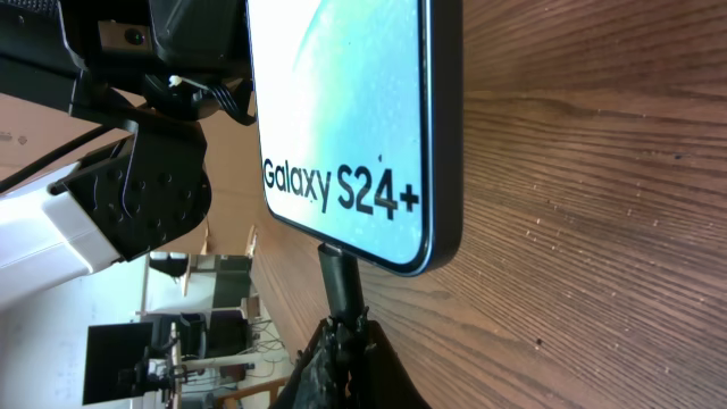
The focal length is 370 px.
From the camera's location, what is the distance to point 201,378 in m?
3.271

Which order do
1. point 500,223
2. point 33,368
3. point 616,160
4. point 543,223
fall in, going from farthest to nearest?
point 33,368 → point 500,223 → point 543,223 → point 616,160

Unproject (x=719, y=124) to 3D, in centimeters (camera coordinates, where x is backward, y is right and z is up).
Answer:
(-16.9, 16.6, 3.6)

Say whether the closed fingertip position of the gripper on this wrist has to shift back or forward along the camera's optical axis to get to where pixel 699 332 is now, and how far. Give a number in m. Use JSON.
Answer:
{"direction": "forward", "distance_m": 0.074}

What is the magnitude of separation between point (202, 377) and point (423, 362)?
3580 mm

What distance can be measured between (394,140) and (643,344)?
0.667ft

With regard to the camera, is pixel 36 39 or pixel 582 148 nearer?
pixel 36 39

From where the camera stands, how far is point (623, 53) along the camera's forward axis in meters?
0.207

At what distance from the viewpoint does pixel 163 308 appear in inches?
178.23

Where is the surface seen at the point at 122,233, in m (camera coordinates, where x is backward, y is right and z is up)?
(-0.212, -0.138, -0.018)

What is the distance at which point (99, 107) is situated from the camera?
203 mm

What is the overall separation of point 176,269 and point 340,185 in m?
1.638

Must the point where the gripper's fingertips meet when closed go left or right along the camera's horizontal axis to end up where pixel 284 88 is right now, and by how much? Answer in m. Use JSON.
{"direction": "left", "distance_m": 0.018}

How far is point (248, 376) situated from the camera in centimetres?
349.8

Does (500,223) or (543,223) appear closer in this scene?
(543,223)

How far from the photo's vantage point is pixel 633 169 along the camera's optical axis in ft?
0.647

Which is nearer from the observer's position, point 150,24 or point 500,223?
point 150,24

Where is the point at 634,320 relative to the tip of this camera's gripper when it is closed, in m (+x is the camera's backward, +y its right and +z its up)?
(-0.096, 0.144, -0.027)

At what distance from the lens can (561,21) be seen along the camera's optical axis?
0.793 ft

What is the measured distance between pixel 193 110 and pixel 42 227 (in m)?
0.103

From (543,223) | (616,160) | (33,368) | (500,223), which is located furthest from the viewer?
(33,368)

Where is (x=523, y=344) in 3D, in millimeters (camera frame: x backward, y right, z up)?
(-246, 109, -95)

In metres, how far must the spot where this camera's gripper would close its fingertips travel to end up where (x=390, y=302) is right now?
0.302

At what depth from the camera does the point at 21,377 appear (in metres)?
3.748

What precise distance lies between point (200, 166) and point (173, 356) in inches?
138.83

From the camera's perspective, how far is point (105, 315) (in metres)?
4.139

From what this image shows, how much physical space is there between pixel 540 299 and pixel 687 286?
7.9 cm
